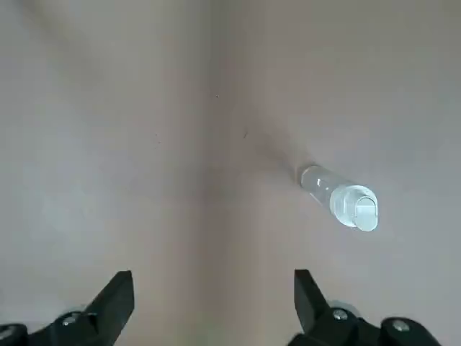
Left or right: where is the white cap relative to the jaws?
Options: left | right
right

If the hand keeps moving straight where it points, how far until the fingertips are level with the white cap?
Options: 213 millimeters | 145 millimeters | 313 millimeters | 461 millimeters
213 millimeters

